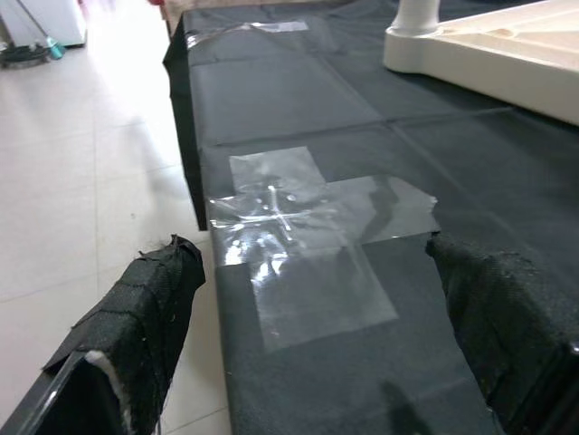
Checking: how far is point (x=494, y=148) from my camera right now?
26.2 cm
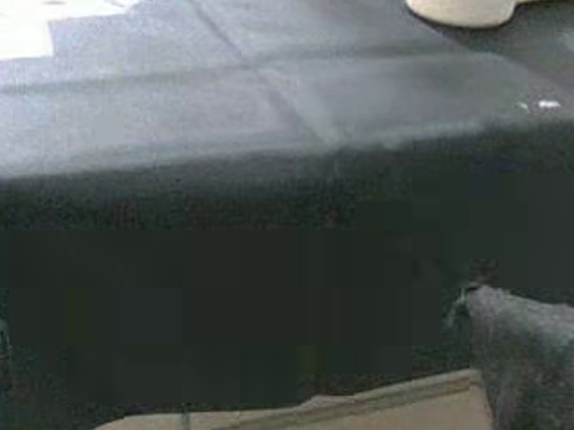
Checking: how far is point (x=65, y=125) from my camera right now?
25.7 cm
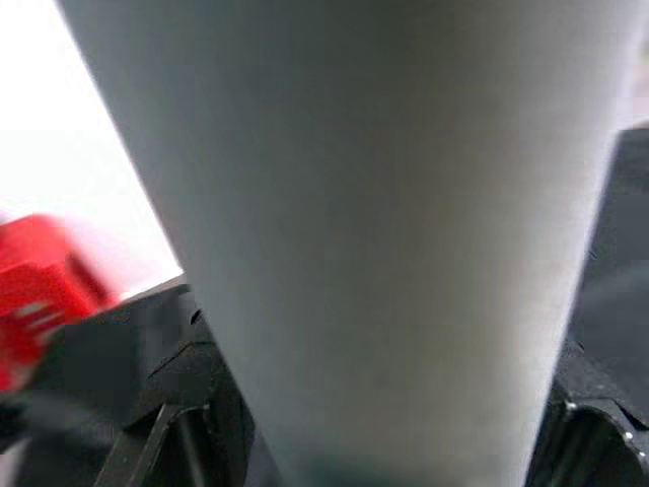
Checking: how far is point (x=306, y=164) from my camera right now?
4.0 cm
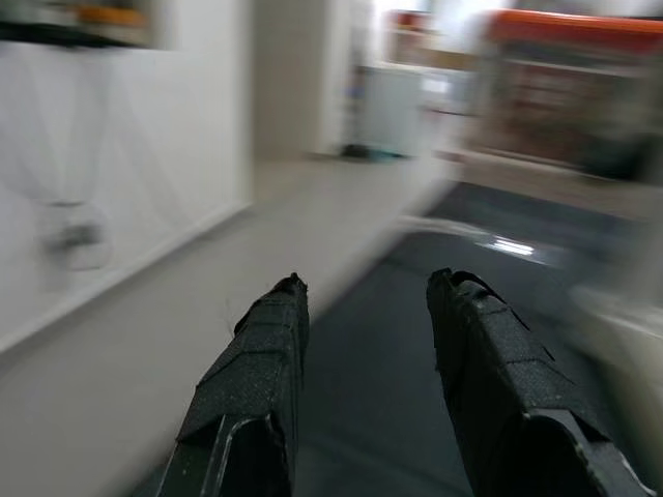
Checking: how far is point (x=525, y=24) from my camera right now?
84.9 cm
